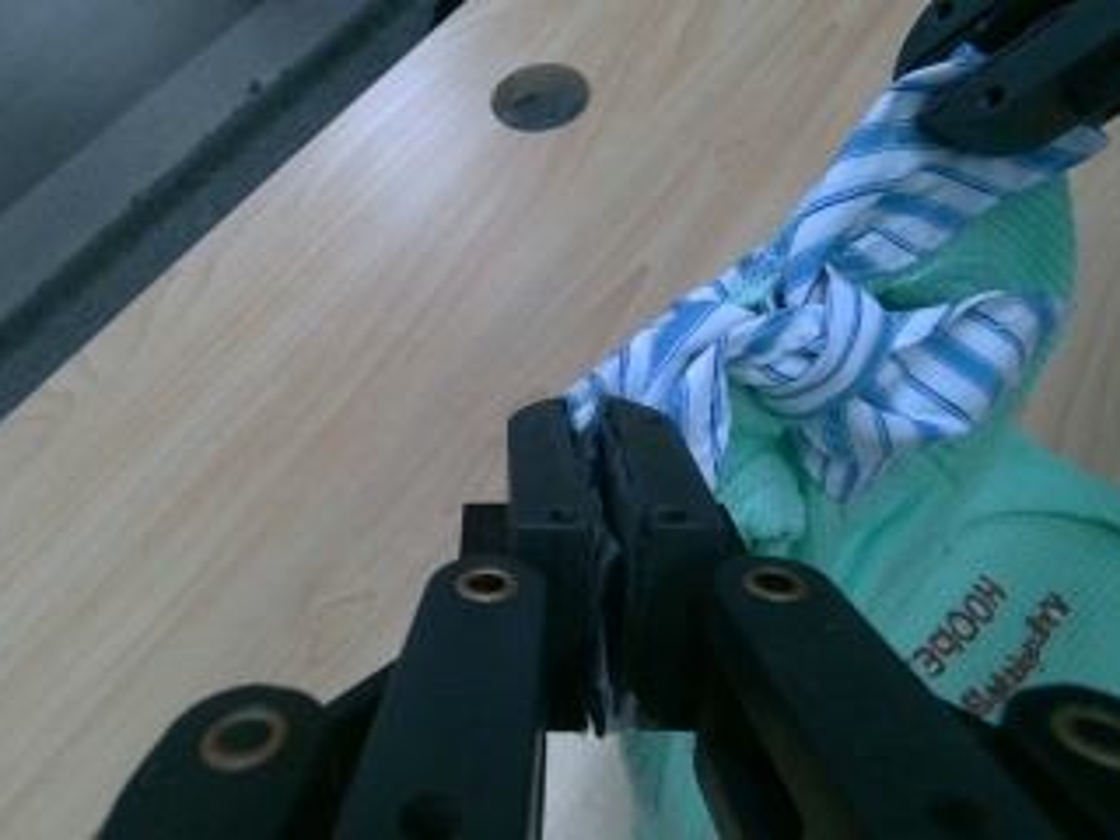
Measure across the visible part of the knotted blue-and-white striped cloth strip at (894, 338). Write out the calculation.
Actual span: about 4.2 cm
Opposite edges: (785, 224), (974, 422)
Apparent span = sqrt((974 - 785)^2 + (422 - 224)^2) = 274 px
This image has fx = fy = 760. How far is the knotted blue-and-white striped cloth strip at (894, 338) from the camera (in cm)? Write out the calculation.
Distance from the camera = focal length * actual span / apparent span = 760 * 4.2 / 274 = 11.6 cm
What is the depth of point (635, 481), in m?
0.079
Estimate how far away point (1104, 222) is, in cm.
29.4
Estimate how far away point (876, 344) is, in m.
0.106
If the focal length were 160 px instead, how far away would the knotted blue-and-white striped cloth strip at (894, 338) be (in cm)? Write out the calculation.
Distance from the camera = focal length * actual span / apparent span = 160 * 4.2 / 274 = 2.5 cm
